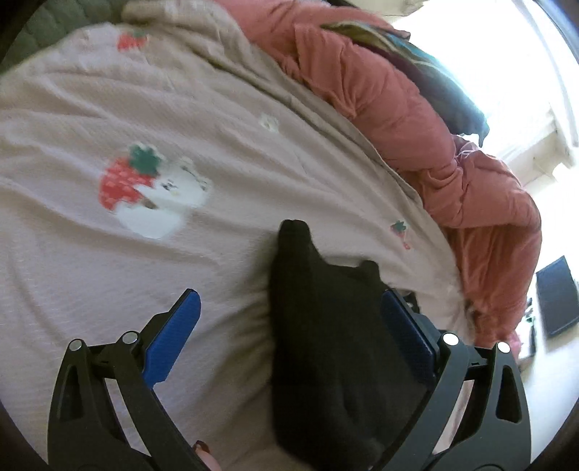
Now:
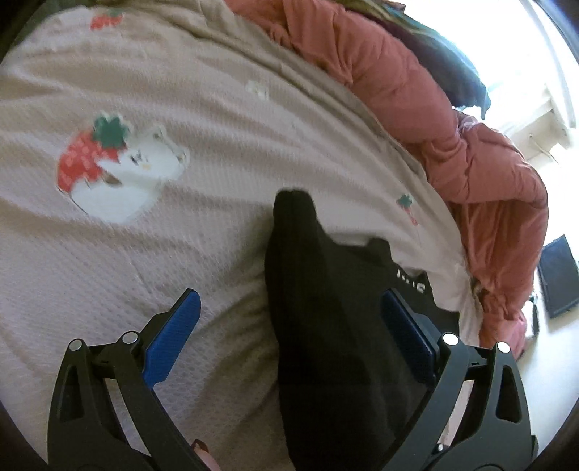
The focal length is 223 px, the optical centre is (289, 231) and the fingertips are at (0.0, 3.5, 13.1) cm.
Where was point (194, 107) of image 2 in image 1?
[214, 140]
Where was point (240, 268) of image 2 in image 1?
[250, 281]
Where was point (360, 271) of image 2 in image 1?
[350, 288]
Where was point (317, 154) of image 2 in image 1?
[320, 185]
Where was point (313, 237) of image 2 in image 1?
[308, 258]
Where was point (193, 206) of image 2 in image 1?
[215, 230]
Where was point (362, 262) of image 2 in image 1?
[352, 281]
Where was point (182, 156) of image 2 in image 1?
[205, 186]
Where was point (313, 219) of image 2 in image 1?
[309, 243]
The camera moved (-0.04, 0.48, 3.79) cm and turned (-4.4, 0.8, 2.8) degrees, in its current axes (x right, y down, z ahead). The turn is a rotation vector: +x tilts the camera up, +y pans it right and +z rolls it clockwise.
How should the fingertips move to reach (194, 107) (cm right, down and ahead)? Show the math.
Same point in image 1: (214, 140)
Lens distortion: too large to triangulate
Depth ≈ 16.3 cm
Right of the camera ≈ -8.4 cm
Down from the camera ≈ -10.9 cm
Offset = (right, down, depth) − fingertips = (-8.4, -10.9, 16.3) − (0.0, 3.5, 13.1) = (-8.4, -14.4, 3.2) cm
Between the fingers? no
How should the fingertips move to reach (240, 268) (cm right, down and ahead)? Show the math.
Same point in image 1: (250, 281)
Lens distortion: small
With the camera's turn undone = (250, 281) rotated by (4.4, -0.8, -2.8) degrees = (249, 265)
Shift in x = 249 − 240 = 9 px, too small to triangulate
Depth ≈ 14.2 cm
Right of the camera = (x − centre x) × depth ÷ focal length = (240 − 289) × 14.2 ÷ 223 = -3.1 cm
Down from the camera = (y − centre y) × depth ÷ focal length = (268 − 231) × 14.2 ÷ 223 = 2.4 cm
Offset = (right, down, depth) − fingertips = (-3.1, 2.4, 14.2) − (0.0, 3.5, 13.1) = (-3.1, -1.1, 1.1) cm
Between the fingers? maybe
